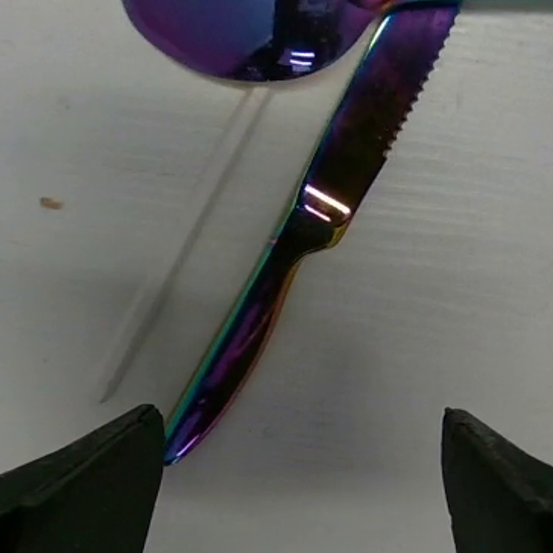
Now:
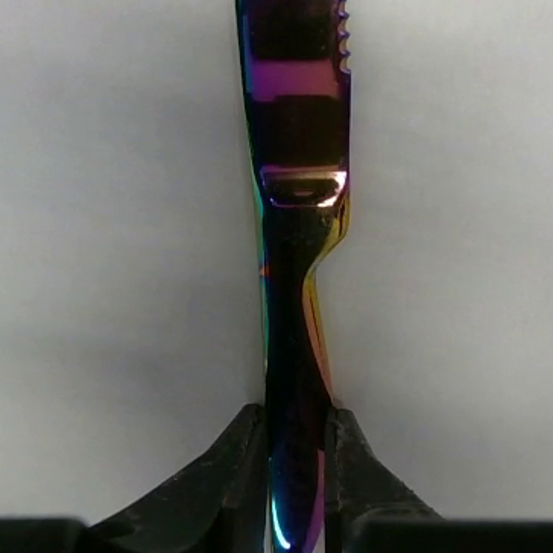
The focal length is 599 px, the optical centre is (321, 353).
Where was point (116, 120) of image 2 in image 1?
[400, 345]
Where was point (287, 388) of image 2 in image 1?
moved
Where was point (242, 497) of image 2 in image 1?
on the gripper
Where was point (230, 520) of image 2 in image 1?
on the gripper
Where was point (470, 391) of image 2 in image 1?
out of view
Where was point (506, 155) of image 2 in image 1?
out of view
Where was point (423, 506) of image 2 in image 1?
on the gripper
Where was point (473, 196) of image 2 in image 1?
out of view
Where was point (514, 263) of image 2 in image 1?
out of view
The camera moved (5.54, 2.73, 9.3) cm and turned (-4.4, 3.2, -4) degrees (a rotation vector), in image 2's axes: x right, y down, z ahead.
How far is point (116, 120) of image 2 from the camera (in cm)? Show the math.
In image 1: (400, 345)
Lens distortion: small
Corrected for the turn = (400, 345) rotated by (4.4, -3.2, 4) degrees = (368, 303)
Disparity in x = 368 - 116 = 252 px
Pixels from centre = 368 - 321 = 47 px
Depth = (focal length · move right - pixels from centre · move ahead) / disparity = (599 · 5.54 - 47 · 9.3) / 252 = (3318.46 - 437.1) / 252 = 2881.36 / 252 = 11.4 cm
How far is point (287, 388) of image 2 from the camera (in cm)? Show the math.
In image 1: it moved, so can't triangulate
Depth by eye ≈ 13.9 cm
